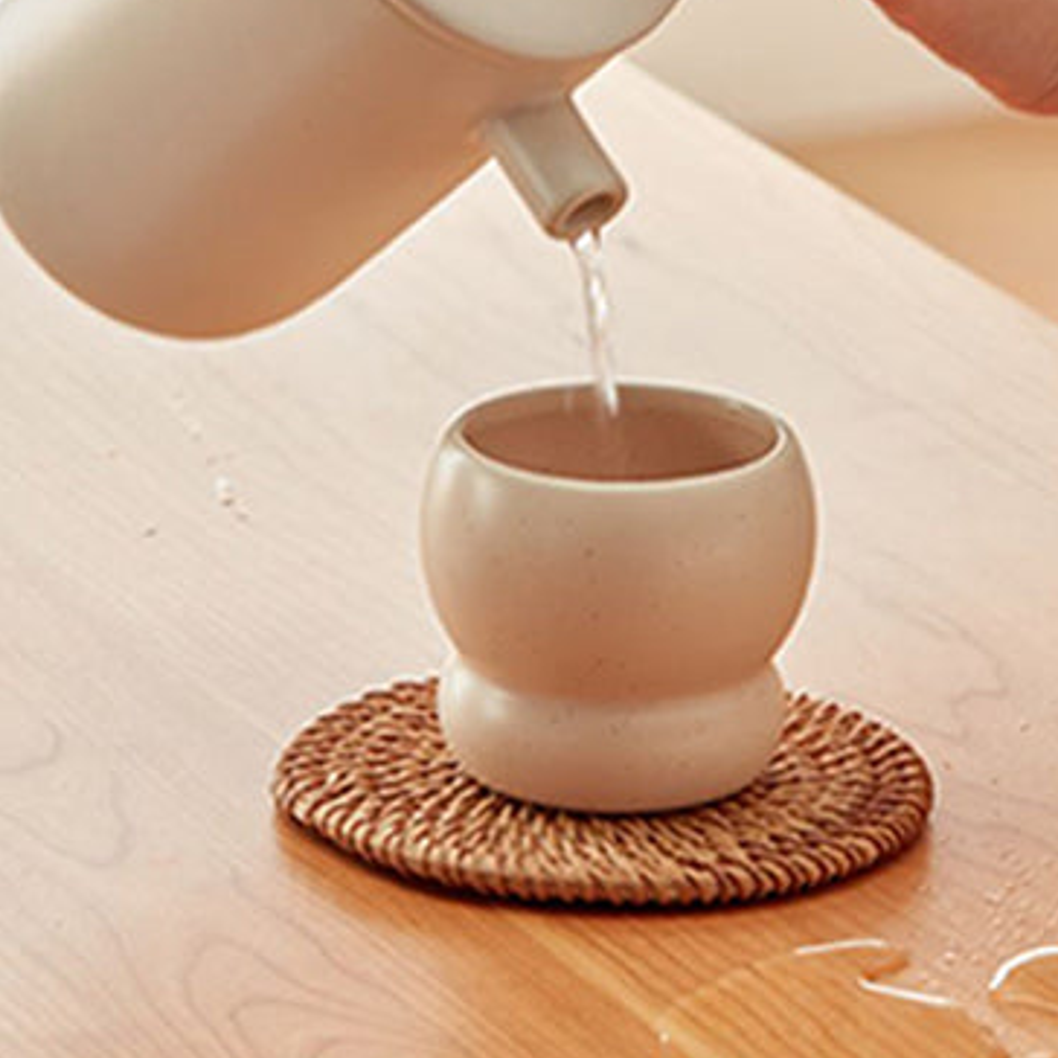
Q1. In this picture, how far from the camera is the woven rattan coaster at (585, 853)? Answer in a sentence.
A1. The distance from the camera to the woven rattan coaster at (585, 853) is 115.9 cm.

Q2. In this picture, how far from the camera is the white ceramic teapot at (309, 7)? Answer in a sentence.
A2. The distance from the camera to the white ceramic teapot at (309, 7) is 111.2 cm.

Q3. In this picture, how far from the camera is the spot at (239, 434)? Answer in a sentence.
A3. The distance from the camera to the spot at (239, 434) is 137.3 cm.

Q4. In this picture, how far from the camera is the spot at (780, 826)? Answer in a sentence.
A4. The distance from the camera to the spot at (780, 826) is 117.1 cm.

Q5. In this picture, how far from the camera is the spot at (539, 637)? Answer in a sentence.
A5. The distance from the camera to the spot at (539, 637) is 116.7 cm.

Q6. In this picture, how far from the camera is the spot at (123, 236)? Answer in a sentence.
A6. The distance from the camera to the spot at (123, 236) is 116.2 cm.

